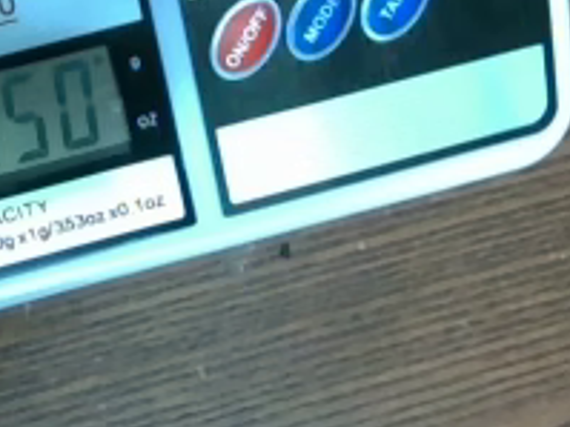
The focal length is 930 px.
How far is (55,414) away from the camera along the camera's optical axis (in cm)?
18.7

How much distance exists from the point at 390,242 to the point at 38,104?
0.081 metres

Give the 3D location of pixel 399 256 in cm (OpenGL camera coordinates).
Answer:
(2.3, -0.9, -20.4)

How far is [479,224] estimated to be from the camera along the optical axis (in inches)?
8.21

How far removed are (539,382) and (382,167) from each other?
2.66 inches

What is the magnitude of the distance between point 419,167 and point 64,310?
2.96 inches

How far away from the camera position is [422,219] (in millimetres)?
205

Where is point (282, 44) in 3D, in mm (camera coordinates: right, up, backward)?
(-1, 30, -173)

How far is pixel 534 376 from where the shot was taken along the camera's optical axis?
0.709 feet

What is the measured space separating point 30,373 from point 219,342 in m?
0.040

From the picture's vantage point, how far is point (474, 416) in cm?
21.3

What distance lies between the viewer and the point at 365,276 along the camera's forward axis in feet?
0.665

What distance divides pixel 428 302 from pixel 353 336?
0.70 inches

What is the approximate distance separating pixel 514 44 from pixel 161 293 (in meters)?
0.082

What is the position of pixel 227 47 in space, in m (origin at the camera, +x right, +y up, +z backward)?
(-0.011, 0.030, -0.170)

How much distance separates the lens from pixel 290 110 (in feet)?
0.579

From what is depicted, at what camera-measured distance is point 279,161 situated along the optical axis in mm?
178

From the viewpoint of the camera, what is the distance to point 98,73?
0.164m
